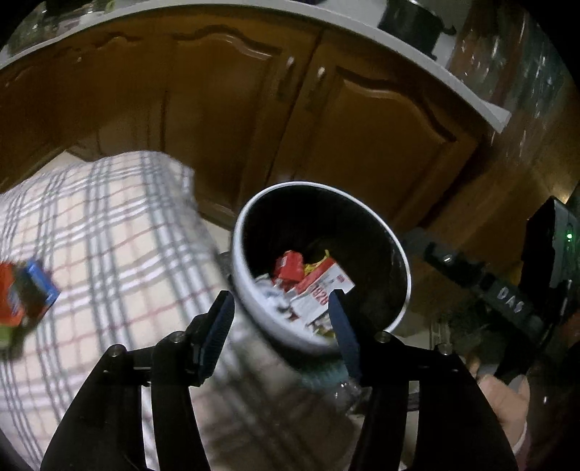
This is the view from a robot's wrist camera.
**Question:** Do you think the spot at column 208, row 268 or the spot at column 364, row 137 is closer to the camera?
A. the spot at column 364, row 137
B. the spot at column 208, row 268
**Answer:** B.

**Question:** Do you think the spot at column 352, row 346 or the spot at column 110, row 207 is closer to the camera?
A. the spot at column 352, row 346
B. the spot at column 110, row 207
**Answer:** A.

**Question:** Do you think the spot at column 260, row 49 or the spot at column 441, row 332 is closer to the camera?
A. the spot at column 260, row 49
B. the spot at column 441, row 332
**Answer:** A.

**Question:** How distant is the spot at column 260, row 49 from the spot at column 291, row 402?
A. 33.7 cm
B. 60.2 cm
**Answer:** B.

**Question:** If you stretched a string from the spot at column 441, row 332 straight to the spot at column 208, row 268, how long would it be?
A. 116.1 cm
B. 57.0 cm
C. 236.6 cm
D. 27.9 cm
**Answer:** A.

